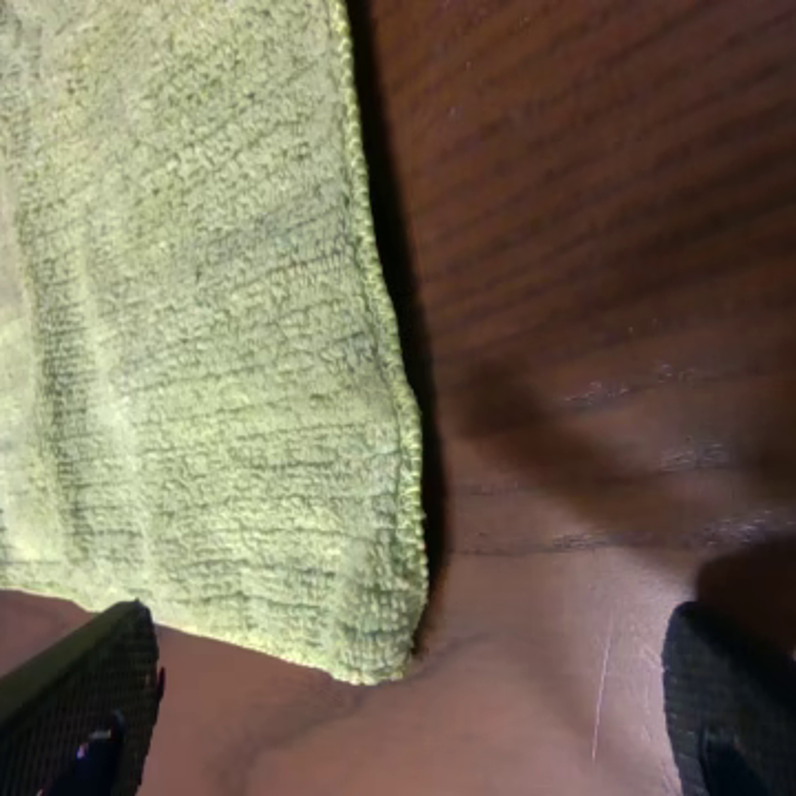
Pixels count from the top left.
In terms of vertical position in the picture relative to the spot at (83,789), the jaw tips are further up.
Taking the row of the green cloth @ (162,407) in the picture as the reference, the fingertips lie below it.
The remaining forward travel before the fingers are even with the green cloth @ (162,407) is 8.2 cm.
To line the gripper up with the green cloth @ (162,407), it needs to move 5.8 cm left.
